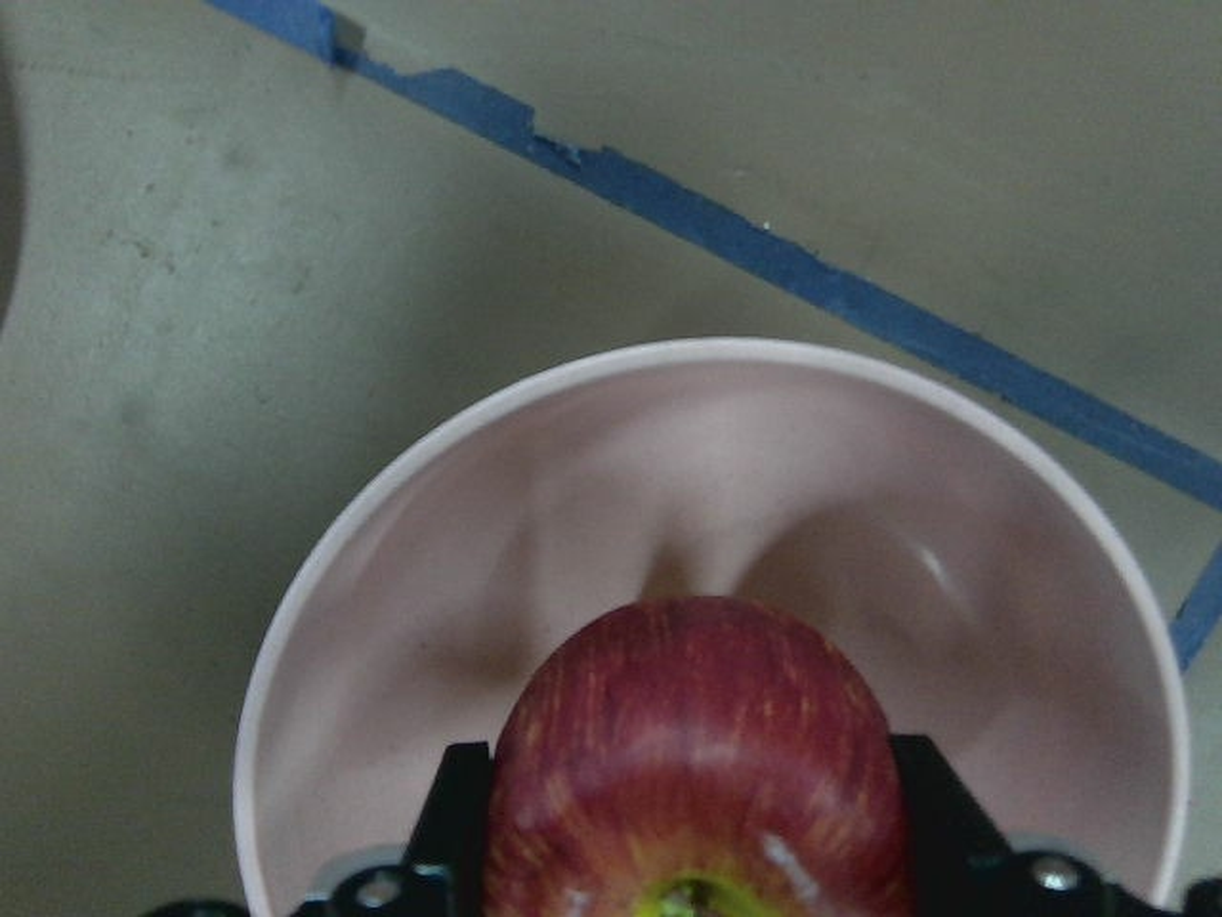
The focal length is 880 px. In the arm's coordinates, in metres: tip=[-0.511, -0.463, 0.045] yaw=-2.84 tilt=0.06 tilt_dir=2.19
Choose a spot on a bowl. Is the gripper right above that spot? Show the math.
Bowl: at (816, 482)
Where the gripper would land: (684, 778)
Error right in the image ≈ 0.034 m
Error up in the image ≈ 0.046 m
Image right, in the arm's axes = (cos(yaw), sin(yaw)) = (cos(-2.84), sin(-2.84)) = (-0.955, -0.297)
Image up, in the arm's axes = (-sin(yaw), cos(yaw)) = (0.297, -0.955)
Move = error right * image right + error up * image up = 0.034 * (-0.955, -0.297) + 0.046 * (0.297, -0.955) = (-0.019, -0.054) m
Goal = tip + move = (-0.511, -0.463) + (-0.019, -0.054) = (-0.530, -0.517) m
Distance to move = sqrt((-0.019)^2 + (-0.054)^2) = 0.057 m
Lined up (within 0.02 m)? 0.057 >= 0.02, so no
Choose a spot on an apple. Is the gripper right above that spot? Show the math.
Apple: at (694, 765)
Where the gripper would land: (684, 778)
Error right in the image ≈ -0.001 m
Error up in the image ≈ 0.019 m
Image right, in the arm's axes = (cos(yaw), sin(yaw)) = (cos(-2.84), sin(-2.84)) = (-0.955, -0.297)
Image up, in the arm's axes = (-sin(yaw), cos(yaw)) = (0.297, -0.955)
Move = error right * image right + error up * image up = -0.001 * (-0.955, -0.297) + 0.019 * (0.297, -0.955) = (0.007, -0.018) m
Goal = tip + move = (-0.511, -0.463) + (0.007, -0.018) = (-0.504, -0.481) m
Distance to move = sqrt(0.007^2 + (-0.018)^2) = 0.019 m
Lined up (within 0.02 m)? 0.019 < 0.02, so yes
